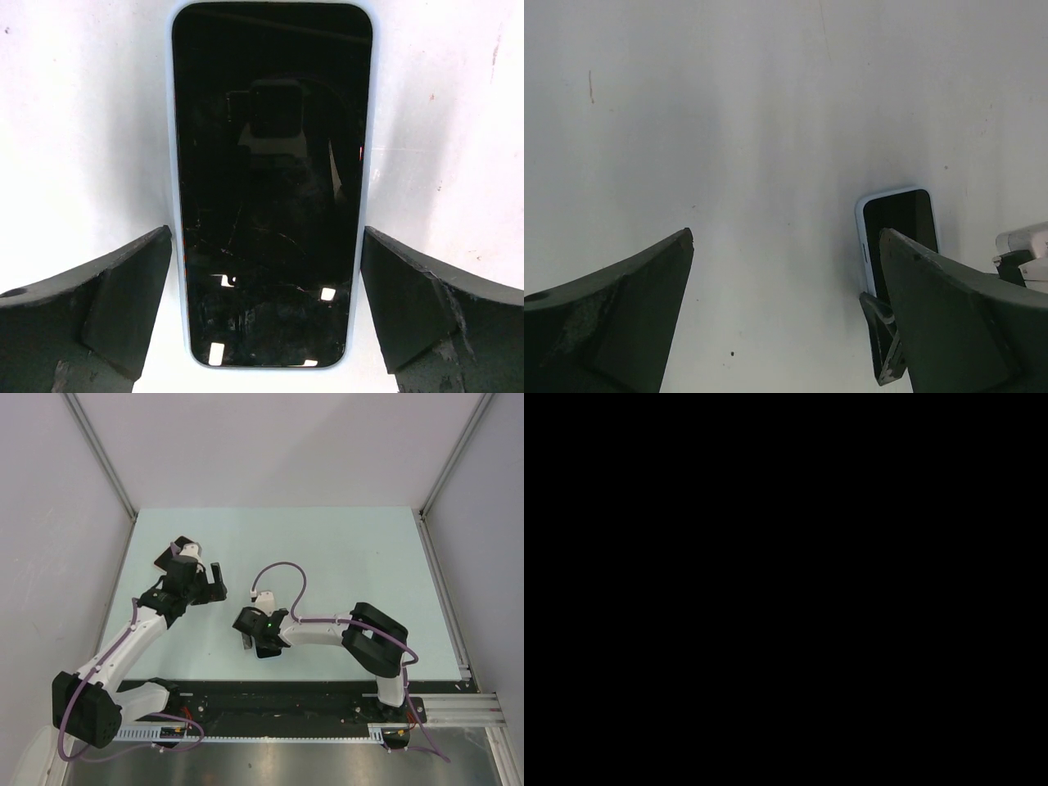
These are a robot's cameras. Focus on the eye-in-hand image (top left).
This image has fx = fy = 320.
The scene depth at the light blue case located at (173,163) is 132 millimeters.
The camera sees the phone located at (270,184) at a depth of 130 millimeters.
The surface at (96,289) is at a depth of 86 millimeters.
Between the phone located at (270,184) and the light blue case located at (173,163), the distance is 41 millimeters.
The distance between the lens and the surface at (247,73) is 120 millimeters.
Between the surface at (280,248) and the surface at (184,379), the nearer to the camera turns out to be the surface at (280,248).
